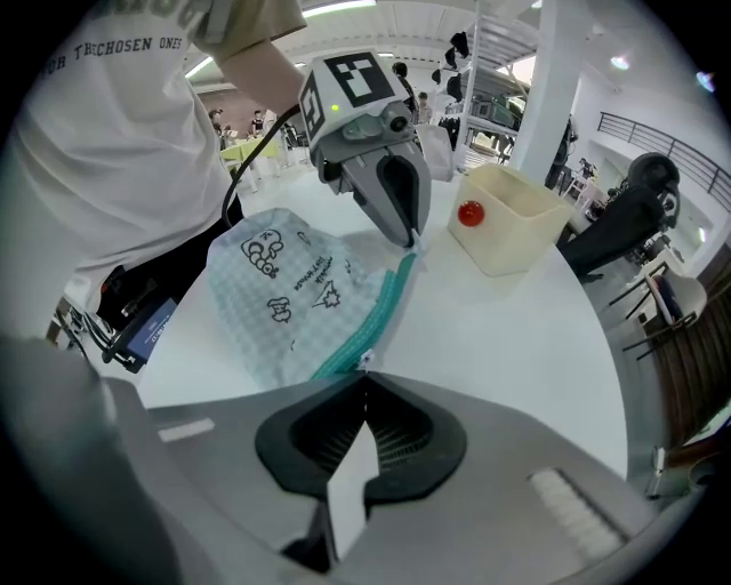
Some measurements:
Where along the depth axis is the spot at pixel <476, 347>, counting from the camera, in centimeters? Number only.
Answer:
13.6
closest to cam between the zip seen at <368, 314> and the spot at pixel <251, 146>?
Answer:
zip seen at <368, 314>
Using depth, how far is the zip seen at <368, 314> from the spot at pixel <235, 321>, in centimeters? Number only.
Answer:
11.2
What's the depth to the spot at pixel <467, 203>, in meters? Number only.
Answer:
0.170
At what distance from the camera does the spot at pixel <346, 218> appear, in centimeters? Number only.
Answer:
25.8
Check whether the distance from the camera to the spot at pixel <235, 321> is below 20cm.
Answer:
Yep.
